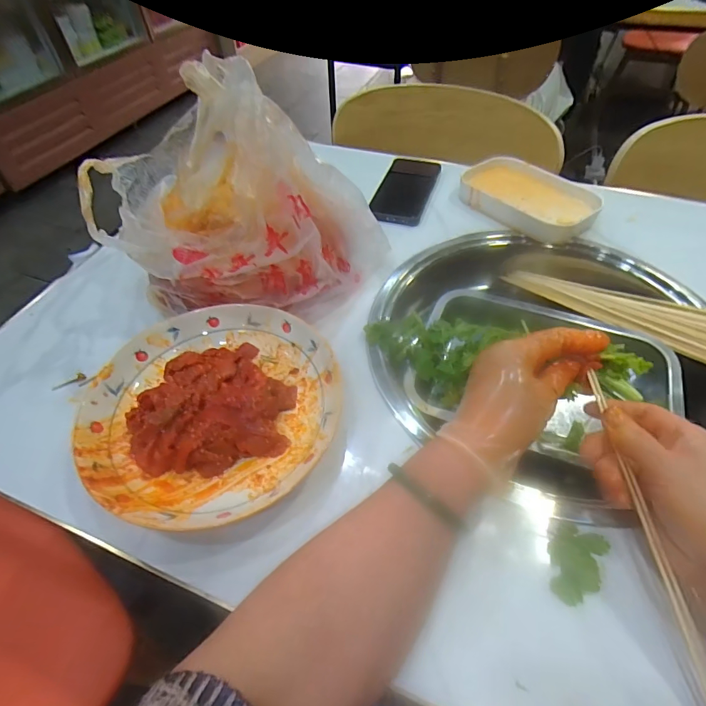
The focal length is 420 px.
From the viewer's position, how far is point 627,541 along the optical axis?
12.89 inches

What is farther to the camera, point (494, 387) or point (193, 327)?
point (193, 327)

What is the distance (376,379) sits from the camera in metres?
0.435

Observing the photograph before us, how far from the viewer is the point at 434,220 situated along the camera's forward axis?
0.617m

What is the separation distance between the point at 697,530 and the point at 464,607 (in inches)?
6.19

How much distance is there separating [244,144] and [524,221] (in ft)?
1.333

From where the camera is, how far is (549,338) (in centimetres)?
33.3

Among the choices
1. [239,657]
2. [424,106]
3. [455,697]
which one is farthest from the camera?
[424,106]

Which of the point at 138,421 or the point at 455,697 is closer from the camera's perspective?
the point at 455,697

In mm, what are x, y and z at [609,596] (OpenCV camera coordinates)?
(184, 175, 302)

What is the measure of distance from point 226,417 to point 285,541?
0.113 metres

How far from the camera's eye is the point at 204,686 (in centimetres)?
21.7

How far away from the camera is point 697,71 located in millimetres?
1054

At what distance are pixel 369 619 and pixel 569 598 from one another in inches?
6.11

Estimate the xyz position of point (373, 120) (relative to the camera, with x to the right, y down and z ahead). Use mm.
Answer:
(37, -423, 766)

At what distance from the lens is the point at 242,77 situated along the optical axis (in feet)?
1.163

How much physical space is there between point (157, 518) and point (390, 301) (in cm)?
32.7

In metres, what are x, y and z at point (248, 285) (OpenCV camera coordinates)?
(-0.112, -0.073, 0.453)

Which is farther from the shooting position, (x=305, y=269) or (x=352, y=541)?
(x=305, y=269)

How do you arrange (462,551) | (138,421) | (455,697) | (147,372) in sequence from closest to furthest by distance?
(455,697) → (462,551) → (138,421) → (147,372)

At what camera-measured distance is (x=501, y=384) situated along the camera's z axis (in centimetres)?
33.0

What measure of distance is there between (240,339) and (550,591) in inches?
14.10

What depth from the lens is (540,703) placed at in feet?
0.887
